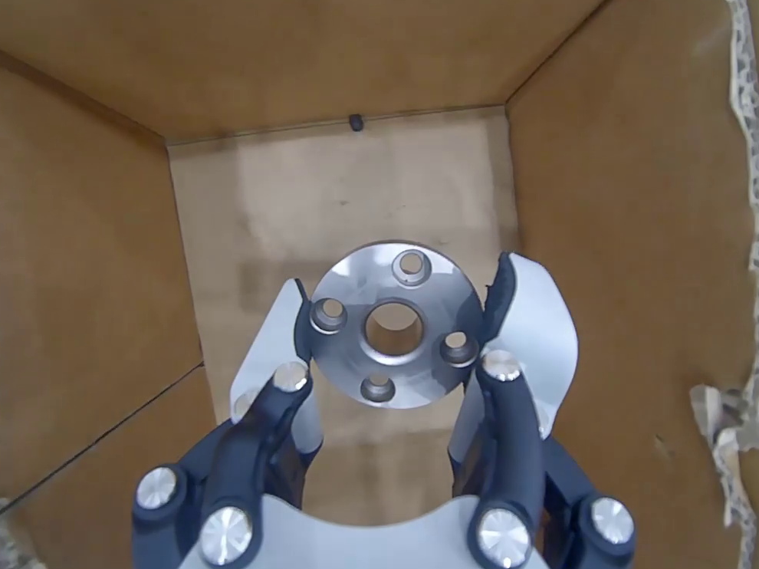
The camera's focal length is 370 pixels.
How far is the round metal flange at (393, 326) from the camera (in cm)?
12.1
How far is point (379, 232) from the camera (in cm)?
23.7
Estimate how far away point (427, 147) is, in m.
0.23
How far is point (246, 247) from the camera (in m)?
0.23
